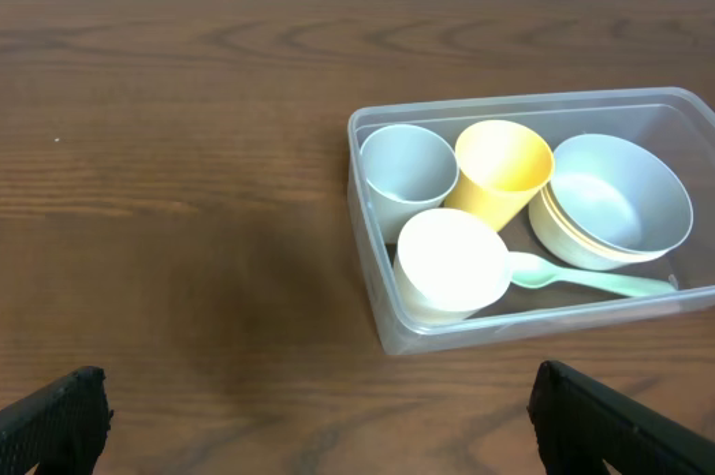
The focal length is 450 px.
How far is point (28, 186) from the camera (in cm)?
41.3
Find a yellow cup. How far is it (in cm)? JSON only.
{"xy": [503, 153], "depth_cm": 37.2}
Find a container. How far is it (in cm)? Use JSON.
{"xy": [658, 118], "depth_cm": 39.5}
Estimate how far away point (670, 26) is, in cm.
60.6
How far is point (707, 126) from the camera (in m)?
0.36
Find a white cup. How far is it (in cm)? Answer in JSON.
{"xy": [451, 268], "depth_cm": 29.3}
